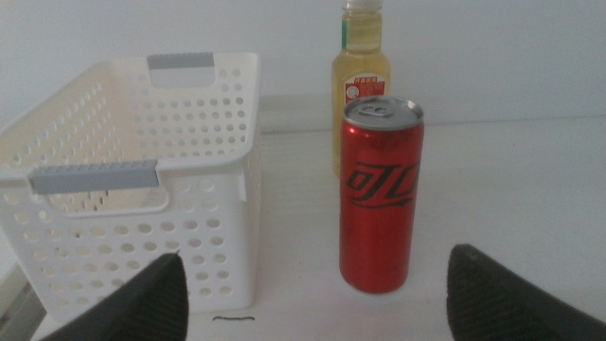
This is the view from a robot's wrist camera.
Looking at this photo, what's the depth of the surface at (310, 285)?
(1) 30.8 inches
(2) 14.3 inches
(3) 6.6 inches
(2)
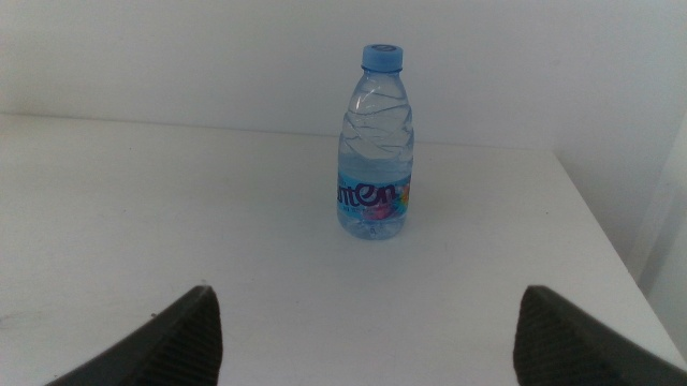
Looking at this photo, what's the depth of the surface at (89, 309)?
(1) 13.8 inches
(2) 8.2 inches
(1)
